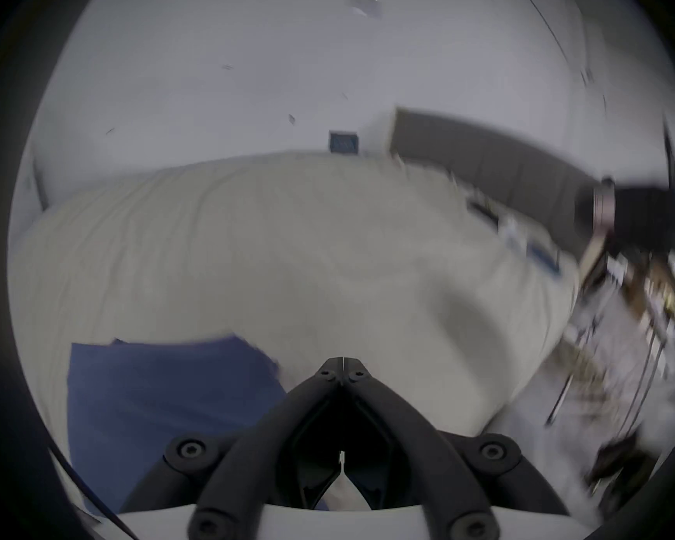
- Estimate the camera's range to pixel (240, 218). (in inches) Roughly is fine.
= 16
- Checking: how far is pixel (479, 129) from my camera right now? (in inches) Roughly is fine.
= 25
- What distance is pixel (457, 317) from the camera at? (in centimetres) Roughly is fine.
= 29
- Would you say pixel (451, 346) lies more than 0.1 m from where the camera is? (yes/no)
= yes
